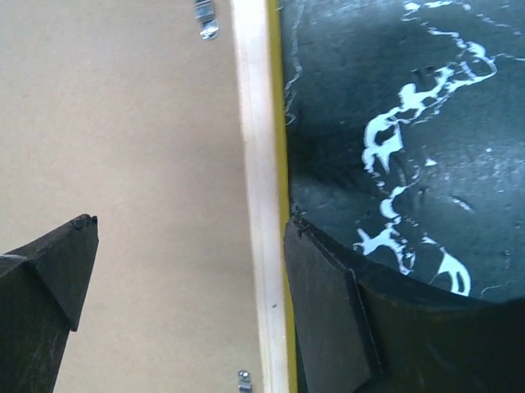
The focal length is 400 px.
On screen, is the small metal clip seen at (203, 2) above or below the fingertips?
above

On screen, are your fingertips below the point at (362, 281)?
no

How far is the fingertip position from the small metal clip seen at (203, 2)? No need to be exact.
106 mm

